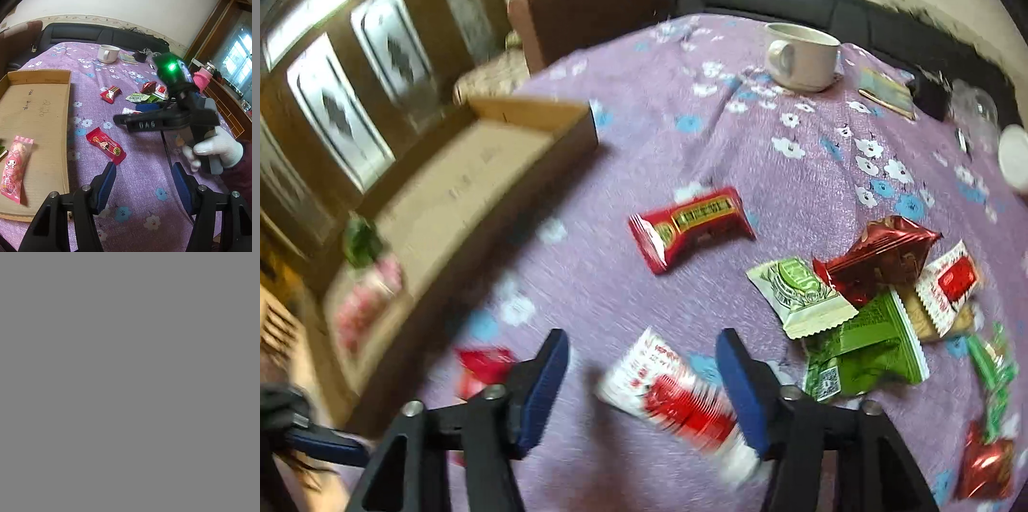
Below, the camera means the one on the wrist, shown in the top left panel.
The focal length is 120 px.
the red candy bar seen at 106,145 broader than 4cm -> nope
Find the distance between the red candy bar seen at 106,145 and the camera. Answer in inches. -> 6.9in
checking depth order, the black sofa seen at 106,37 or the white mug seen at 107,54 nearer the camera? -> the white mug
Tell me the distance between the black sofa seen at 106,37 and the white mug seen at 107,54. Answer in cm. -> 113.0cm
